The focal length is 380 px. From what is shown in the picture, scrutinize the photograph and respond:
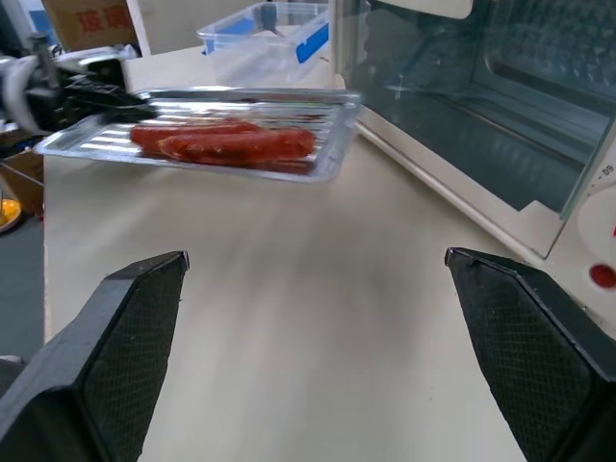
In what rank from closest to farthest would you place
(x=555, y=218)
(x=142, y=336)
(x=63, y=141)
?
(x=142, y=336)
(x=555, y=218)
(x=63, y=141)

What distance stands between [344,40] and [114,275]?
1.147 feet

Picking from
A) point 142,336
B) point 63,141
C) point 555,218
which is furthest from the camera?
point 63,141

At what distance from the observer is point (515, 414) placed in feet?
0.24

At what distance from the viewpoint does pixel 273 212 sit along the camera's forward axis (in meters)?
0.32

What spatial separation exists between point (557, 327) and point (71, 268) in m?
0.31

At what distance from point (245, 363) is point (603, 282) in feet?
0.61

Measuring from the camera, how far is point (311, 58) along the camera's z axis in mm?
546

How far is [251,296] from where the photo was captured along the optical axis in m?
0.25

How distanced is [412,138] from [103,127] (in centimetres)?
27.1

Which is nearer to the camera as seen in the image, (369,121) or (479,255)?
(479,255)

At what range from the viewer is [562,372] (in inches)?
2.39

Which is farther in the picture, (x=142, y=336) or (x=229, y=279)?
(x=229, y=279)

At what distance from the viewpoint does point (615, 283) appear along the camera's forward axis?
17.6 centimetres

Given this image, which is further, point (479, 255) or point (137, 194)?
point (137, 194)

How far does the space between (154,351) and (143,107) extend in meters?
0.32

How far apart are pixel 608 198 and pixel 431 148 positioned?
0.481ft

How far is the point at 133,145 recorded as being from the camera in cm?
30.3

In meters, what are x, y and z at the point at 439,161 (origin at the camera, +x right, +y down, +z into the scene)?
(0.106, -0.054, 0.295)

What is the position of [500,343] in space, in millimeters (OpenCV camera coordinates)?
(40, 23, 77)

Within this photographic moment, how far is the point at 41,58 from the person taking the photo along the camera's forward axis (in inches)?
12.33

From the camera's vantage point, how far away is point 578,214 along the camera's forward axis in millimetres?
185

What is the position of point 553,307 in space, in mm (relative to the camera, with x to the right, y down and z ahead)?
(44, 13, 66)
